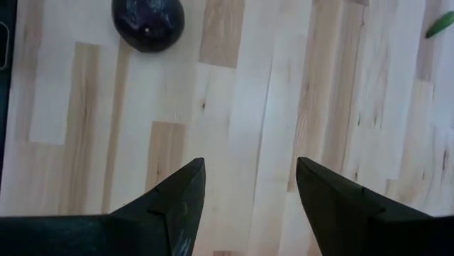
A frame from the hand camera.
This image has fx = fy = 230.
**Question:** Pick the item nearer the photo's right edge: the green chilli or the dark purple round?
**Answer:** The green chilli.

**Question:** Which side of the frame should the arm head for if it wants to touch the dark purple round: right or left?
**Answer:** Left.

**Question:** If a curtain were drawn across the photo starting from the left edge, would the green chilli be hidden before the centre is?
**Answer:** No.

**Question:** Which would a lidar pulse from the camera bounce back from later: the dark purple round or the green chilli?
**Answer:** The green chilli.

